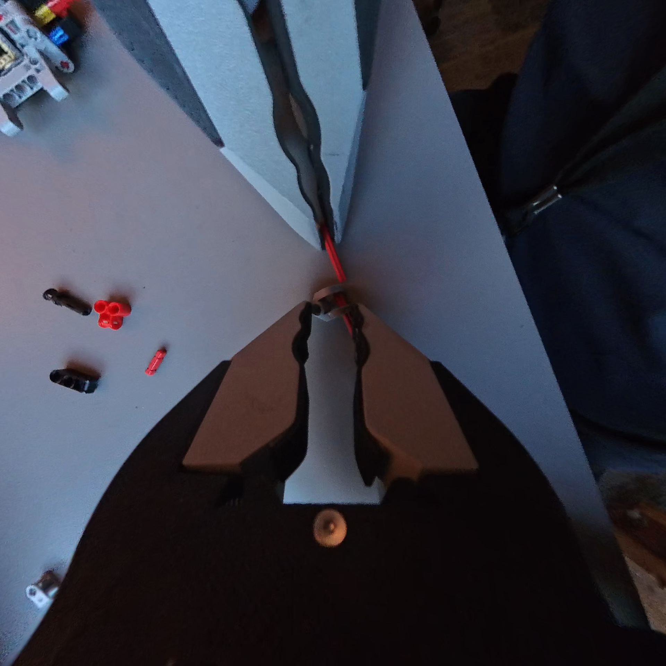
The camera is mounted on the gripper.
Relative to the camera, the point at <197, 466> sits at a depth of 6.3cm.
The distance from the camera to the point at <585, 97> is 13.6cm.
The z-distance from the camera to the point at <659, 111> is 10.6cm.
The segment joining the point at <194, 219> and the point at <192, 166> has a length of 3.1cm.
